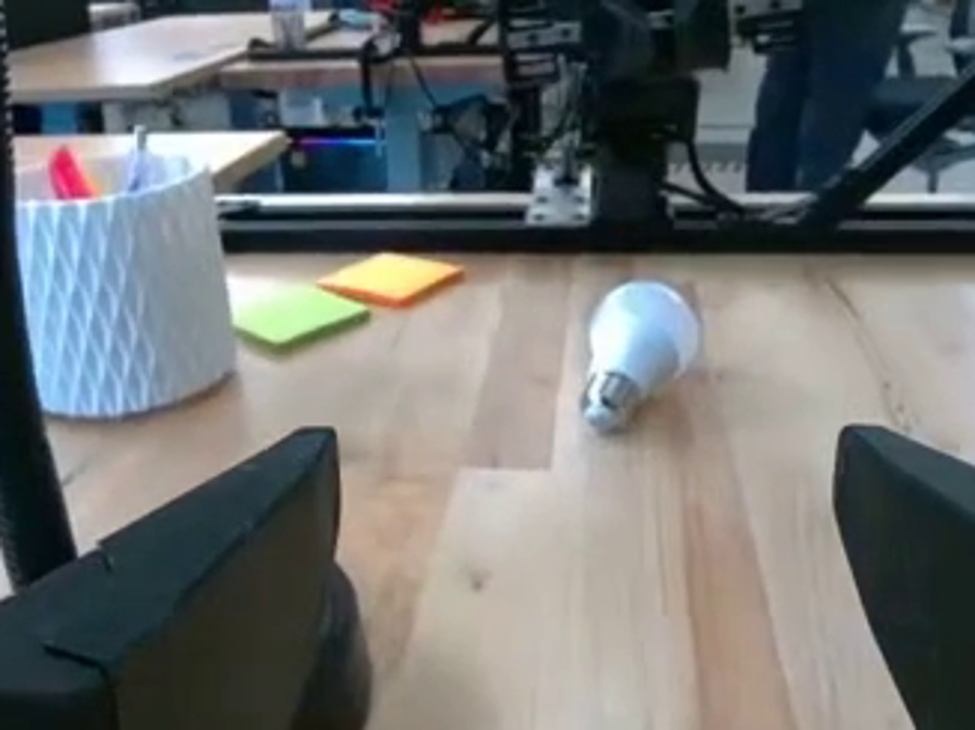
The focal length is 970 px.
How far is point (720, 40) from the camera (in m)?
0.56
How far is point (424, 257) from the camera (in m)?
0.76
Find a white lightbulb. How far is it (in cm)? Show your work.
Position in the image: (642, 335)
Opposite edges: (595, 314), (660, 387)
Span in the image = √((660 − 595)² + (387 − 314)²) = 98 px
Actual span ≈ 5.4 cm
Depth = focal length × actual span / span in the image = 970 × 5.4 / 98 = 53.4 cm
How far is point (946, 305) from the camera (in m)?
0.63
